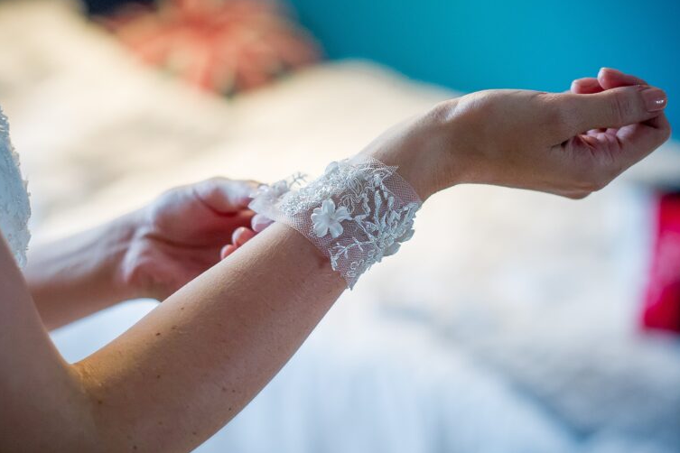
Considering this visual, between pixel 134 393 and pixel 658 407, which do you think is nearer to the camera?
pixel 134 393

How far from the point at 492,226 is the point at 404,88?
29.8 inches

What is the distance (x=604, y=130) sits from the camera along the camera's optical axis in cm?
76

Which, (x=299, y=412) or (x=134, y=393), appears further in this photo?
(x=299, y=412)

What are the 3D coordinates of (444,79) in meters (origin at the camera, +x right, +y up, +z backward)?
(0.31, 0.44, -2.52)

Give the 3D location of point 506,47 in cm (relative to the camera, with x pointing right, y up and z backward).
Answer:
(45, 49, -230)

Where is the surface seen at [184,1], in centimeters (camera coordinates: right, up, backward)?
(-49, 71, -262)

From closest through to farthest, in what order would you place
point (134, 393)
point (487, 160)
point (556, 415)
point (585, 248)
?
point (134, 393) → point (487, 160) → point (556, 415) → point (585, 248)

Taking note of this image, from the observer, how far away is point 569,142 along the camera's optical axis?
73 cm

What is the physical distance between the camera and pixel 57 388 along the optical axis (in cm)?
53

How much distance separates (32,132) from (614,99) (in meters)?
1.53

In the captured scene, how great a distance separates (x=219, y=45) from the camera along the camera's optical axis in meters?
2.46

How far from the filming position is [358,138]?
6.68 ft

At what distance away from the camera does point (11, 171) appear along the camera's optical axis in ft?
2.20

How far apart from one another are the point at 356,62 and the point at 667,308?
1.46 meters

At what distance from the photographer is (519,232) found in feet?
5.60

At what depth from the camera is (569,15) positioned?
7.11ft

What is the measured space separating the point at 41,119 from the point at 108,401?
1.57 metres

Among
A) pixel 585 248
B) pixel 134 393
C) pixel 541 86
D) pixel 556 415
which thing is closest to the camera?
pixel 134 393

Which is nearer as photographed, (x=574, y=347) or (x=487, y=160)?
(x=487, y=160)

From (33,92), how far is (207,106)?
1.46 feet

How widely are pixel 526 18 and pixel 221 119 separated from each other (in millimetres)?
862

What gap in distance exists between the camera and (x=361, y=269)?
25.8 inches
